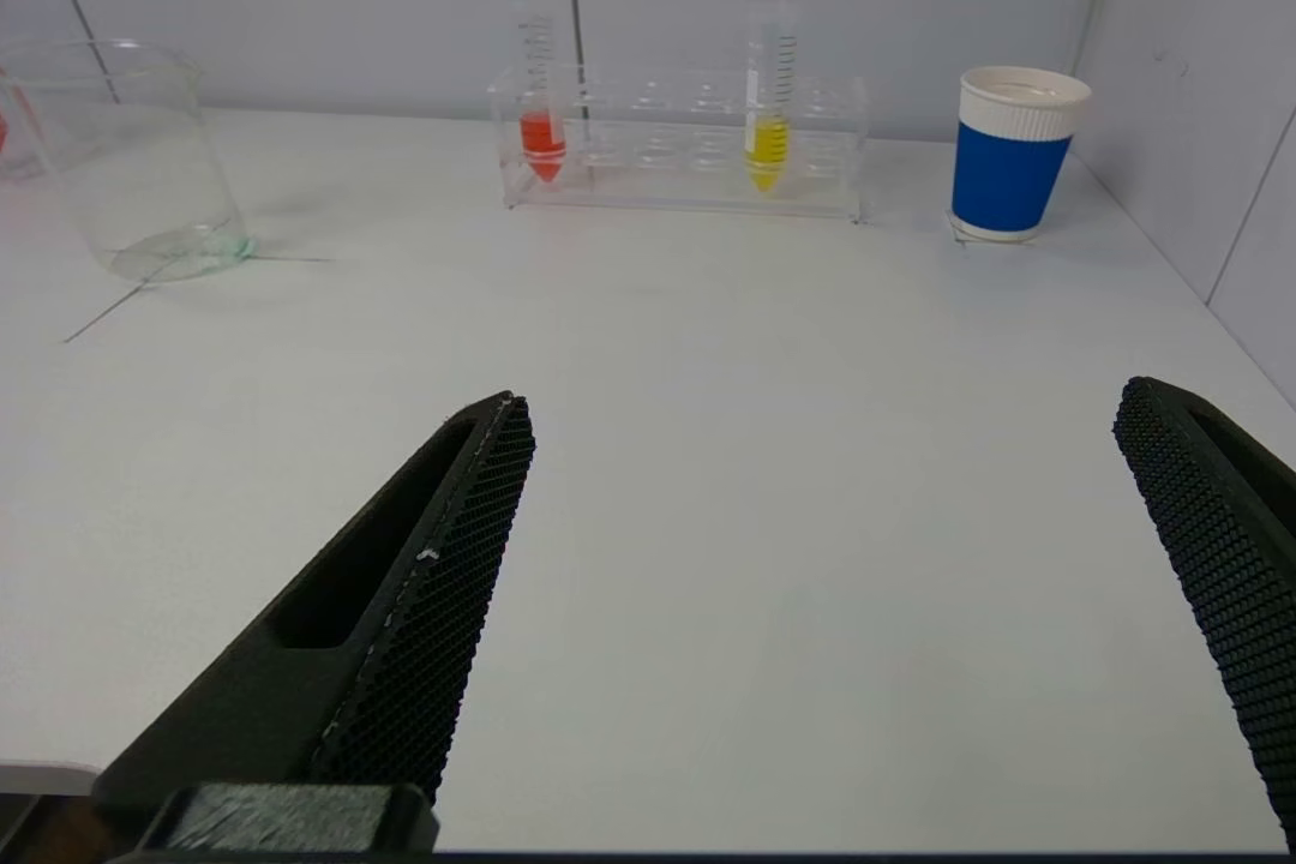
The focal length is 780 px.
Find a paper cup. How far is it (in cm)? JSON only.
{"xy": [1023, 103], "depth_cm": 44.3}
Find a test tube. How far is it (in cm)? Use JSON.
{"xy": [766, 121], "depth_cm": 48.6}
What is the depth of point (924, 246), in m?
0.494
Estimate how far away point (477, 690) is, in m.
0.238
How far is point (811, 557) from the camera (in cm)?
28.6
